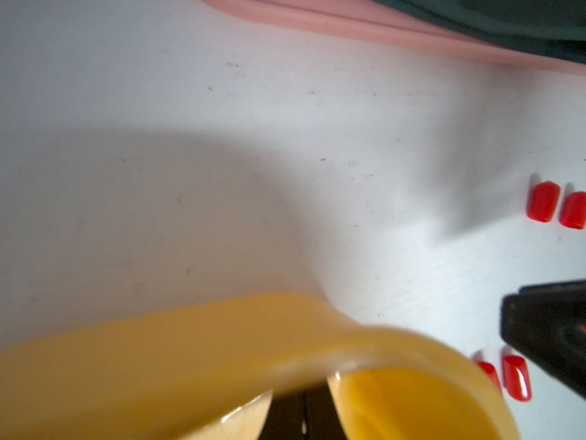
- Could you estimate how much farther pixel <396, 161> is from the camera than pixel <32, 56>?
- Approximately 38 millimetres
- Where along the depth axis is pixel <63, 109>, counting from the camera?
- Approximately 79 millimetres
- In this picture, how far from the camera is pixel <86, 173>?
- Approximately 82 millimetres
